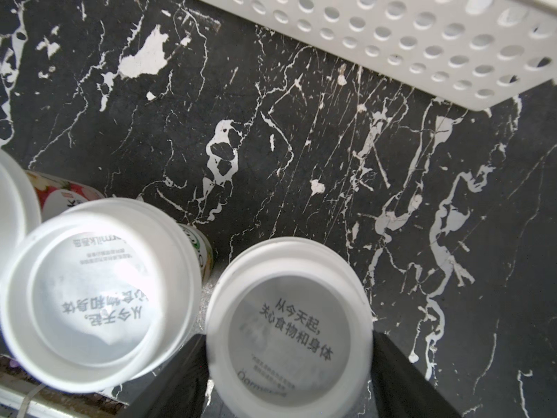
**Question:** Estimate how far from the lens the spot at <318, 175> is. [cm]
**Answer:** 16.7 cm

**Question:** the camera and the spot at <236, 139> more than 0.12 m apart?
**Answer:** yes

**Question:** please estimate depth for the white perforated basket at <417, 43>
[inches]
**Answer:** 4.9 in

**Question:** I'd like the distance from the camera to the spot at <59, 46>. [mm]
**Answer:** 173 mm

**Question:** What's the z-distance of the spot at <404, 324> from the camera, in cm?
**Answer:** 16.4 cm

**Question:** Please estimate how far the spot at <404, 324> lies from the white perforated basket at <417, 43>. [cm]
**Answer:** 16.8 cm

